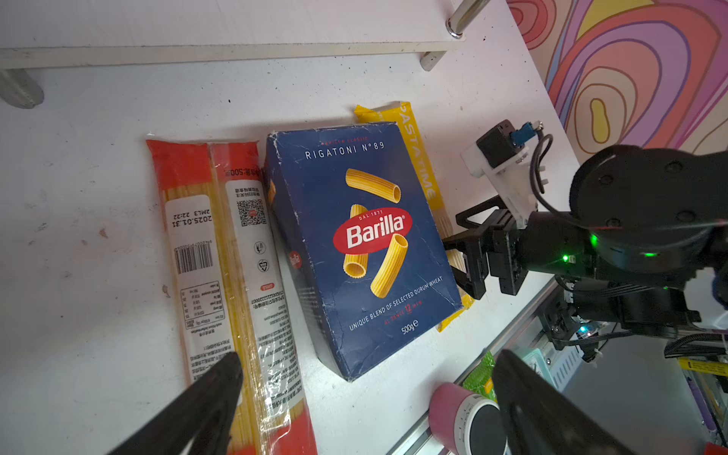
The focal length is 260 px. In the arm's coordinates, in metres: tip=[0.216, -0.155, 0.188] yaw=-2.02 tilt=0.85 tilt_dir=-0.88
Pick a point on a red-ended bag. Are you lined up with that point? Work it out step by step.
Red-ended bag: at (236, 276)
Where the gripper would land if lowered vertically: (289, 330)
Offset right in the image: about -0.048 m
Offset up in the image: about 0.042 m
Image right, in the arm's axes = (cos(yaw), sin(yaw)) = (cos(-2.02), sin(-2.02)) = (-0.434, -0.901)
Image up, in the arm's axes = (-sin(yaw), cos(yaw)) = (0.901, -0.434)
Move = offset right * image right + offset up * image up = -0.048 * (-0.434, -0.901) + 0.042 * (0.901, -0.434) = (0.059, 0.025) m
Target = tip + move = (0.216, -0.155) + (0.059, 0.025) = (0.275, -0.130) m
Distance to move = sqrt(0.059^2 + 0.025^2) = 0.064 m
Lined up (within 0.02 m)? 0.064 >= 0.02, so no
